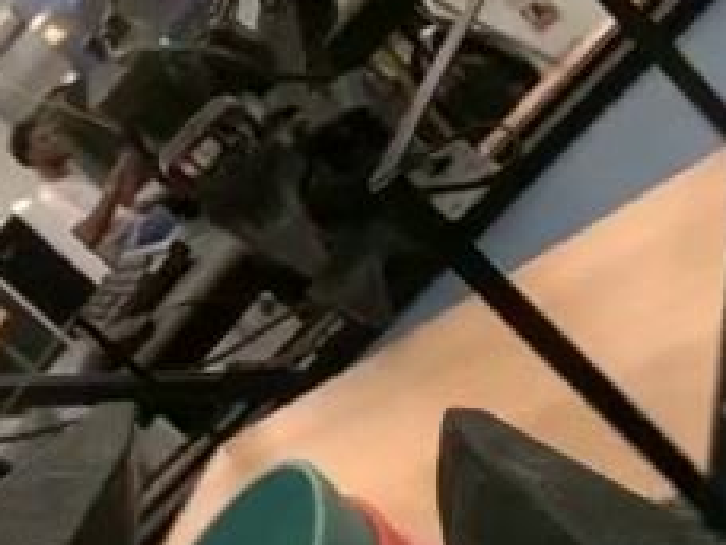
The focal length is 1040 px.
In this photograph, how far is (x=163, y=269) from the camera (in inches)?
48.13

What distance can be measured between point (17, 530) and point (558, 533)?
0.041 metres

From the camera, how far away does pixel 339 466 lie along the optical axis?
0.521 metres

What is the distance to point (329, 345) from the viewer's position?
0.786 meters

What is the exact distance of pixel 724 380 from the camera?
349mm

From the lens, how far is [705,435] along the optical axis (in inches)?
12.94

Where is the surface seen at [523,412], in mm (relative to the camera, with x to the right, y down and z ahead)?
(61, 55, 421)

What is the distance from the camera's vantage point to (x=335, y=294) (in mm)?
619

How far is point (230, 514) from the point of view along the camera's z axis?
35.0cm

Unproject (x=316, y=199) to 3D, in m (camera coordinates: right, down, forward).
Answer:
(-0.030, -0.043, 0.614)

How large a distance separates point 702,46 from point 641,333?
0.382 metres

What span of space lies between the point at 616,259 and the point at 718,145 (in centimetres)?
16.0

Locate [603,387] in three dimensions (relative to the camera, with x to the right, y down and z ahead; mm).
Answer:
(66, 32, 304)

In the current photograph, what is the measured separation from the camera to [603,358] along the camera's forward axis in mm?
406

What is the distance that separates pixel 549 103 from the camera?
79.5 centimetres
